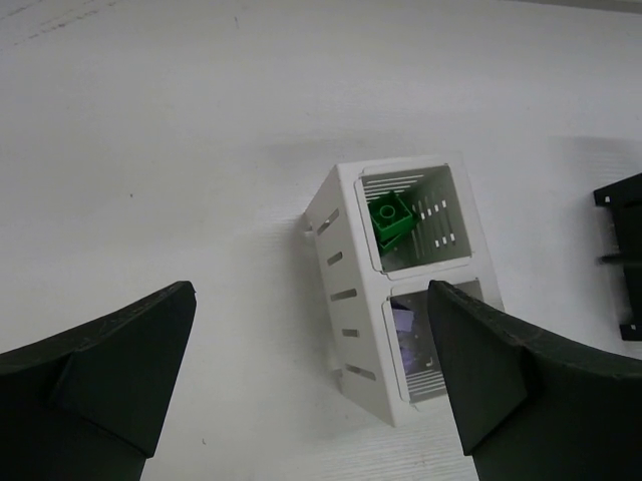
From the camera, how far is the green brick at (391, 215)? Its depth is about 34.2 cm.
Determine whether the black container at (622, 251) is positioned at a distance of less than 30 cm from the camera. no
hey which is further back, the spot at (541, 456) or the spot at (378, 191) The spot at (378, 191) is the farther one.
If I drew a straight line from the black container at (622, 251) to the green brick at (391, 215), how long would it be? About 32.2 cm, straight-line.
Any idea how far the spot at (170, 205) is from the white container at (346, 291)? Straight line: 19.8 cm.
